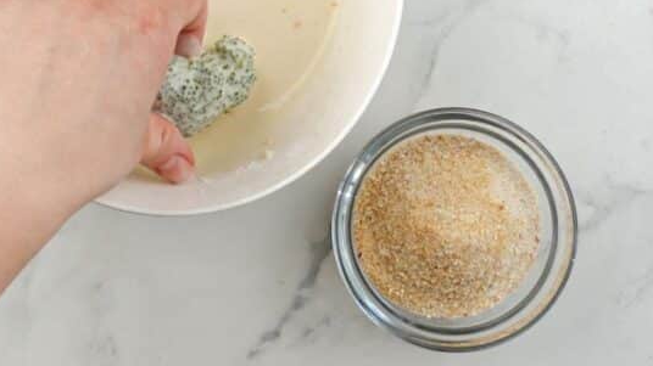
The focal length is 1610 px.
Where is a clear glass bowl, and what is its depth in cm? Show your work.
Location: (540, 270)
Opposite edges: (424, 345), (507, 120)
Apparent span = sqrt((507 - 424)^2 + (345 - 120)^2) = 240 px
True span: about 9.5 cm
Depth = focal length * true span / apparent span = 1610 * 9.5 / 240 = 63.7 cm
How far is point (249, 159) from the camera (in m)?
0.635
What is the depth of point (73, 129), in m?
0.530
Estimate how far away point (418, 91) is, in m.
0.659
